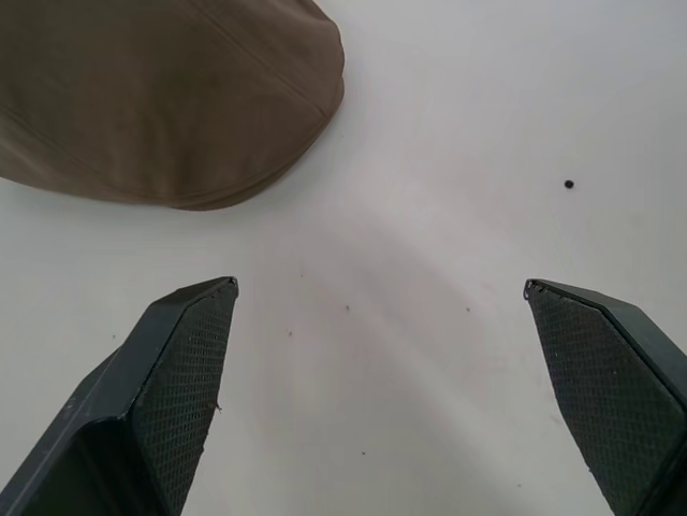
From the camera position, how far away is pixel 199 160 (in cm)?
21.7

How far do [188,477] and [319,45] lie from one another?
23.0 cm

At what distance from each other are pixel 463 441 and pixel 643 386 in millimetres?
100

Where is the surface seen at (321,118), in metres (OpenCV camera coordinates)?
(-0.012, -0.080, 0.236)

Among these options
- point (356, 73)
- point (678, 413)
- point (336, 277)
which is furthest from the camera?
point (356, 73)

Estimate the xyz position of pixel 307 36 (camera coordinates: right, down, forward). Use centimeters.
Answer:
(-1.9, -12.5, 23.2)

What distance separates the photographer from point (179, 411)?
0.07 m

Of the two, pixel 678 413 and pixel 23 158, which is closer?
pixel 678 413

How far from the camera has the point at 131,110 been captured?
0.20 meters

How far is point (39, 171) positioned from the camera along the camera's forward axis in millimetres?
227

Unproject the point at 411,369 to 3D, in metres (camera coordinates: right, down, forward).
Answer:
(0.029, 0.045, 0.177)

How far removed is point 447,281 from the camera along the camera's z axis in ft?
0.64

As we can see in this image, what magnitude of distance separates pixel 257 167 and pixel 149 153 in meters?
0.05

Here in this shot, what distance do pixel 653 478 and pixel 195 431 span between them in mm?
74

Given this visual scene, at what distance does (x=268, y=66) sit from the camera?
218 millimetres

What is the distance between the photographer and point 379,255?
208 millimetres

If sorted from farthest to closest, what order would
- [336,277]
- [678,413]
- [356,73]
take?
[356,73]
[336,277]
[678,413]

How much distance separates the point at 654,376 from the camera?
6.2 cm

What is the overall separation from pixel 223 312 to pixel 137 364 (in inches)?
1.34

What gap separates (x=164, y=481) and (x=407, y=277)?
0.15m

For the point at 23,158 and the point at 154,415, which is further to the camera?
the point at 23,158

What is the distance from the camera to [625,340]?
0.227ft

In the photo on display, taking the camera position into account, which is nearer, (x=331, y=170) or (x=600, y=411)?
(x=600, y=411)
